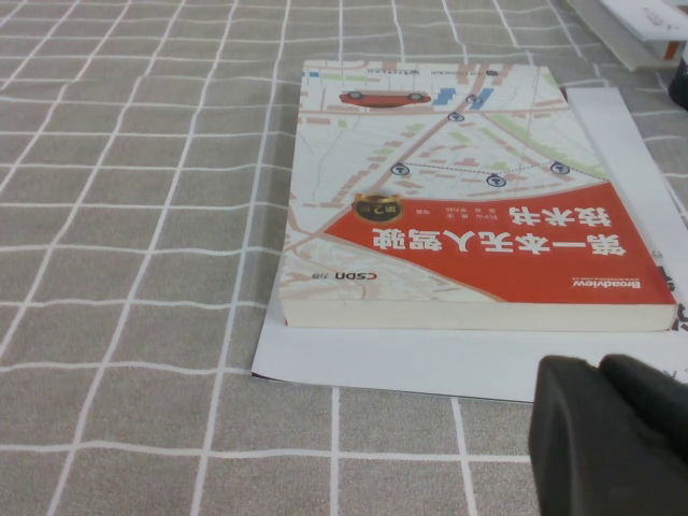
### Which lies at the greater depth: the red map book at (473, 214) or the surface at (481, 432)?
red map book at (473, 214)

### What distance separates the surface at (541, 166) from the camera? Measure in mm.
360

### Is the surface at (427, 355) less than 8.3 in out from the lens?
nope

